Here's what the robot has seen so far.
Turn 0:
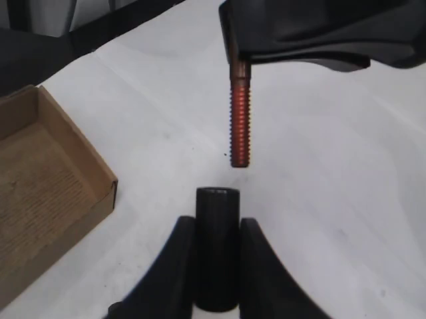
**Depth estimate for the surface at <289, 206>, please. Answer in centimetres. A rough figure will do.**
35 cm

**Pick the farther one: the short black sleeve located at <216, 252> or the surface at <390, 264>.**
the surface at <390, 264>

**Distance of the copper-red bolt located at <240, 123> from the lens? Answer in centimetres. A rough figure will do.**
12 cm

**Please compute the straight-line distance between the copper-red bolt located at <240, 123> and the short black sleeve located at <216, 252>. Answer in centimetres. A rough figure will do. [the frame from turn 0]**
5 cm

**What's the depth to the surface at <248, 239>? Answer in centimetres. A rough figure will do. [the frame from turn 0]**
10 cm

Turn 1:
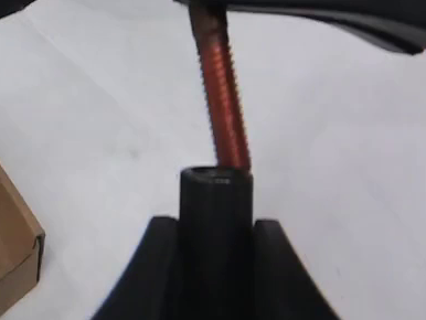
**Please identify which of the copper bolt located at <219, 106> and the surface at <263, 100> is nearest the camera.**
the copper bolt located at <219, 106>

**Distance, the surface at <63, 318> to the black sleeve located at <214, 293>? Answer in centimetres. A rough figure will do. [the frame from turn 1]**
22 cm

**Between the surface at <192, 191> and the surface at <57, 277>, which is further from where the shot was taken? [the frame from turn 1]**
the surface at <57, 277>

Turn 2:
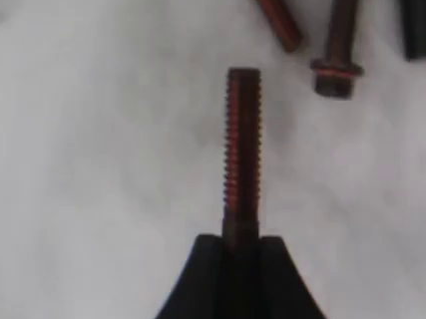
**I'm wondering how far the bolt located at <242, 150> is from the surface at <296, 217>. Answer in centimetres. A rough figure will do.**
10 cm

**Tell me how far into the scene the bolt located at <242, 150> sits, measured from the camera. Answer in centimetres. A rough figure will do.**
10 cm

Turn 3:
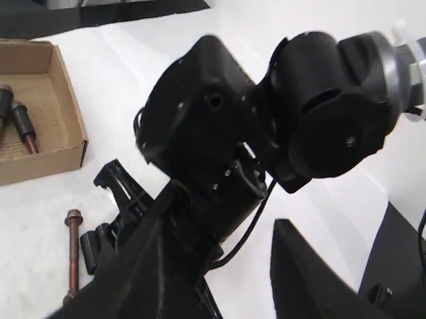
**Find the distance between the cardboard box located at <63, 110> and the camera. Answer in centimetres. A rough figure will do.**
38 cm

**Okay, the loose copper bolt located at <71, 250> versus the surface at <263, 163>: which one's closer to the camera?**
the surface at <263, 163>

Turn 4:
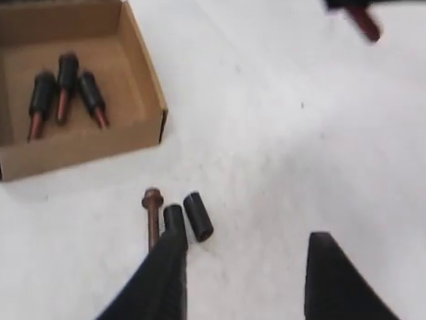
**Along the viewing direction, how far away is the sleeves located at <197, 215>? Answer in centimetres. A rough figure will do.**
34 cm

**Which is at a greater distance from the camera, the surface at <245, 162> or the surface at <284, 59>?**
the surface at <284, 59>

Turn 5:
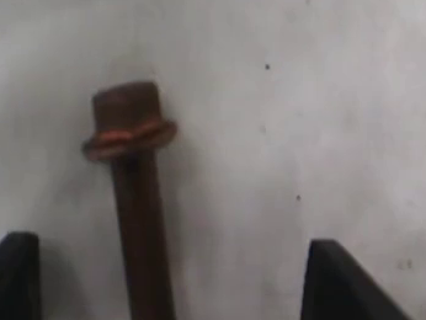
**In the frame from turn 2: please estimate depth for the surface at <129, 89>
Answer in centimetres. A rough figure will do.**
19 cm

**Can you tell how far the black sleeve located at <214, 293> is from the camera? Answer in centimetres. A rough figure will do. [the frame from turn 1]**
11 cm

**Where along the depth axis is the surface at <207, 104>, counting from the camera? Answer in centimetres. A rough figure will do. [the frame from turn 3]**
17 cm

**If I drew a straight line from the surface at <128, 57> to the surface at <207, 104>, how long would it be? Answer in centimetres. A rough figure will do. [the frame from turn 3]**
37 cm

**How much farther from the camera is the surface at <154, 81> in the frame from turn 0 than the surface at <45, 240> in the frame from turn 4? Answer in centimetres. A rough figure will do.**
10 cm

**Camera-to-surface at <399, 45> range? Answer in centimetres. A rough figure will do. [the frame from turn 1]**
13 cm

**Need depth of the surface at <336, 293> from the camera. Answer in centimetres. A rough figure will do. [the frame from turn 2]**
20 cm

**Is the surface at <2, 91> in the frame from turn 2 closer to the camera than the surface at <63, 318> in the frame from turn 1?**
yep

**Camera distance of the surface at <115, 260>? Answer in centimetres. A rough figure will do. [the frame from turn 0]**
28 cm

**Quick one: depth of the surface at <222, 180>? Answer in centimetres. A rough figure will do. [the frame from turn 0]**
35 cm

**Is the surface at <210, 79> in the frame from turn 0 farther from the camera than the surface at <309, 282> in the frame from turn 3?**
yep

